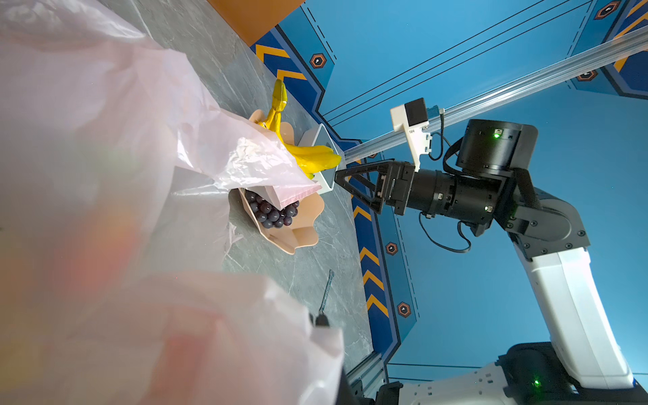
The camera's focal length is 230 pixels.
Point (x=424, y=134) lies at roughly 13 inches from the camera.
Point (x=348, y=219) lies at roughly 32 inches from the camera.
Point (x=395, y=249) lies at roughly 33 inches from the camera.
